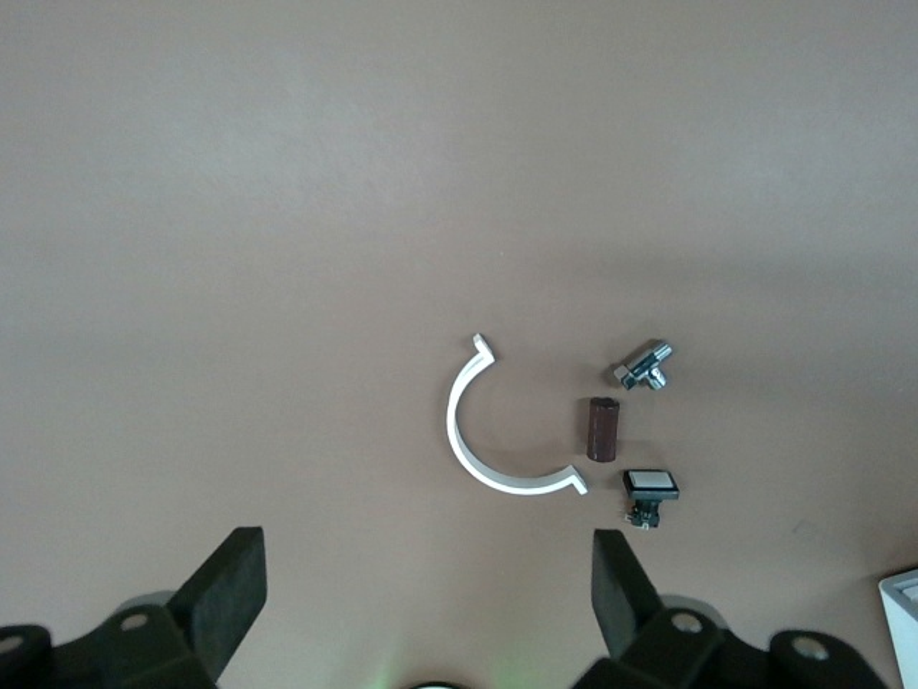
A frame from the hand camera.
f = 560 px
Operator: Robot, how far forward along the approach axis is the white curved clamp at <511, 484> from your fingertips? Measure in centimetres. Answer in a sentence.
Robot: The gripper's remaining advance to be level with the white curved clamp at <511, 484> is 41.2cm.
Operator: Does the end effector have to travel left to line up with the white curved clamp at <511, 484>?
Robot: no
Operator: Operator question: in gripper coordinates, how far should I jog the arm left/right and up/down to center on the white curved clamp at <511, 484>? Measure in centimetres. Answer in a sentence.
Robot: To center the white curved clamp at <511, 484> on the tool axis, the gripper moves 6.0cm to the right and 11.5cm down.
